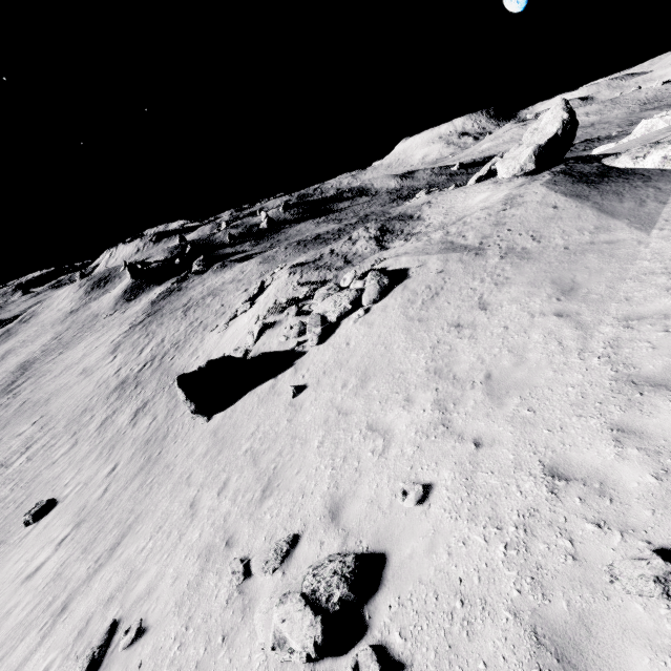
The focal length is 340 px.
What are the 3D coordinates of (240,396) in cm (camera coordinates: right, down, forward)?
(-414, 266, 1473)

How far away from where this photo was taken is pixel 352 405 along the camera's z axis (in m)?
9.71

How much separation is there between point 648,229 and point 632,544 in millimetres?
10010

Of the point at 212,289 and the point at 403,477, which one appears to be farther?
the point at 212,289

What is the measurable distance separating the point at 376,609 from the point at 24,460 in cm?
2997

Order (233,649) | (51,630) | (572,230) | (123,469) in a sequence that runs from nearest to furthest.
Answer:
(233,649) → (51,630) → (572,230) → (123,469)

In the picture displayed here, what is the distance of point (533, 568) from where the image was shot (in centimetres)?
408

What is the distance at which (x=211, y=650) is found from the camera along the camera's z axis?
18.5 ft

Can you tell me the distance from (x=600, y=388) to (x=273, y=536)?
691cm

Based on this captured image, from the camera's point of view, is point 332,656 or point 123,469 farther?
point 123,469

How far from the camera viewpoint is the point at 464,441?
20.9 feet

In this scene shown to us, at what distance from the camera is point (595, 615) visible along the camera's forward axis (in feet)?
11.2

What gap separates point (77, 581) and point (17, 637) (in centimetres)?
166

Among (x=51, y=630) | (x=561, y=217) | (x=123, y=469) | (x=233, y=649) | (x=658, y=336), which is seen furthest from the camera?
(x=123, y=469)

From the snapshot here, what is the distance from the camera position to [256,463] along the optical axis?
32.8ft

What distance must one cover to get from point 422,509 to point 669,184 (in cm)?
1426

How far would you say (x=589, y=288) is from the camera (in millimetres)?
8523

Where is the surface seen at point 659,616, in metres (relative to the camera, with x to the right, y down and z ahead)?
(3.05, 2.65, 3.17)

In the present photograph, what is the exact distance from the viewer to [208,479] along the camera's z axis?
35.2 feet

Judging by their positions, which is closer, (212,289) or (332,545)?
(332,545)

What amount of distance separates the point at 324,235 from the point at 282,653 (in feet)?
157

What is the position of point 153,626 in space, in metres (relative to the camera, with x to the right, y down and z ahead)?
(-3.67, 5.88, 6.80)

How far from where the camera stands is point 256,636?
5.39m
